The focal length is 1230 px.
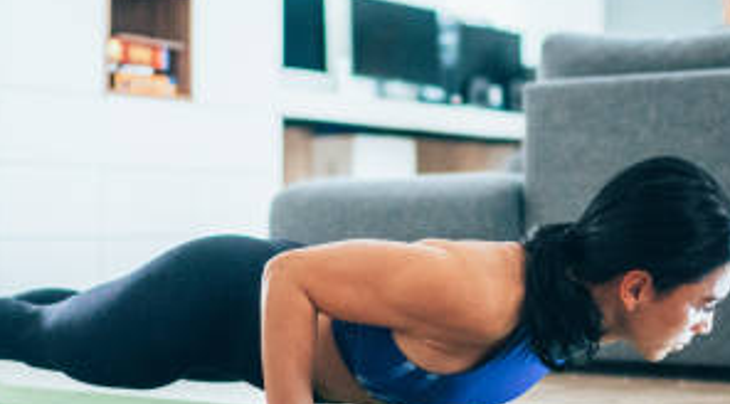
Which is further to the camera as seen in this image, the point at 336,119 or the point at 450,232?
the point at 336,119

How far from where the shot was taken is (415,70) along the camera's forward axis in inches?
254

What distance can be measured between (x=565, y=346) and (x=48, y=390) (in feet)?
5.42

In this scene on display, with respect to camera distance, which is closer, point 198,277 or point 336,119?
point 198,277

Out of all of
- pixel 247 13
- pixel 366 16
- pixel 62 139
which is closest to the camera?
pixel 62 139

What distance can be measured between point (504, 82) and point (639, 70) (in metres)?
4.08

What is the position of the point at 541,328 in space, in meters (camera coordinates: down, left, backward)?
(0.16, -0.23, -1.57)

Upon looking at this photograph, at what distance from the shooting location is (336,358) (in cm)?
181

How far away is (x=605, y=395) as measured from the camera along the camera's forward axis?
281 cm

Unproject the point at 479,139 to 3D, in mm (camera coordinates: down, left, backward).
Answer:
(-353, -644, -6873)

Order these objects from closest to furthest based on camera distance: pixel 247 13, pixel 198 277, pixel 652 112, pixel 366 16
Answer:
pixel 198 277 → pixel 652 112 → pixel 247 13 → pixel 366 16

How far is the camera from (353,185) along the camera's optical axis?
3.46 m

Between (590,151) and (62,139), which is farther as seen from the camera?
(62,139)

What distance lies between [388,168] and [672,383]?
10.8 feet

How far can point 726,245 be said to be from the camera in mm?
1465

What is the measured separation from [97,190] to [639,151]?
210cm

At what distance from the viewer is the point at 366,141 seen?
19.8 ft

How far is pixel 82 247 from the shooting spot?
4320 millimetres

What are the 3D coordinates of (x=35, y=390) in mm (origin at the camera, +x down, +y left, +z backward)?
(429, 748, -2856)

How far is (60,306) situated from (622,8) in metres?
6.05

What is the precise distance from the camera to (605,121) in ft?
10.2

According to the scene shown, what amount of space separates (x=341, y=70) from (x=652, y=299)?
15.4ft

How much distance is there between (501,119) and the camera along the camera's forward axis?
6838 millimetres
